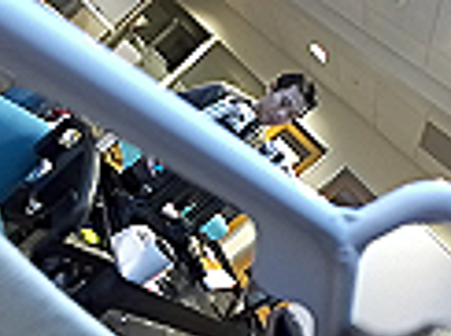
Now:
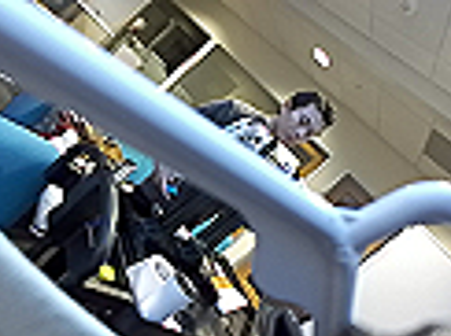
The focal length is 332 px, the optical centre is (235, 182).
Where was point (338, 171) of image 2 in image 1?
[336, 166]
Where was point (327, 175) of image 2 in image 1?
[325, 169]
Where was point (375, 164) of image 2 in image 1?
[372, 158]
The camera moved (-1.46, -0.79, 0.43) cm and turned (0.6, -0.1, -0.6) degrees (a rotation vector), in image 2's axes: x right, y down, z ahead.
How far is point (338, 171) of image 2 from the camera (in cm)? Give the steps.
Same point in image 1: (336, 166)
Lens distortion: small
With the camera's turn undone = (336, 166) rotated by (-0.6, 0.1, 0.6) degrees = (337, 171)
Parallax in x = 337 - 338 = -1 px, too small to triangulate
Depth ≈ 357.7 cm
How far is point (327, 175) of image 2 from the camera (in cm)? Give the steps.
Same point in image 1: (325, 169)
Lens distortion: small
With the camera's turn undone = (325, 169) rotated by (-0.6, 0.1, 0.6) degrees = (326, 173)
Parallax in y = 173 - 175 = -2 px, too small to triangulate
Depth ≈ 360.3 cm
